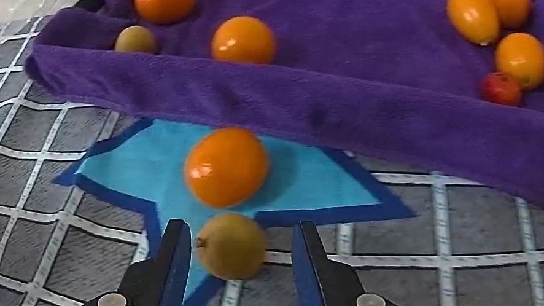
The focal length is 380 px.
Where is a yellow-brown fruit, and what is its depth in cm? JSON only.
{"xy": [234, 255], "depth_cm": 13.0}
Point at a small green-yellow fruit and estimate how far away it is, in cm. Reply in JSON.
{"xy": [135, 39], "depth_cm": 21.7}
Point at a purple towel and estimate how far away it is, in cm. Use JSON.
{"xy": [356, 61], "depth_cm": 20.2}
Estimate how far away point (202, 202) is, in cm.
16.6
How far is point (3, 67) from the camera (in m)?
0.267
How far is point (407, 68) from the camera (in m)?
0.192
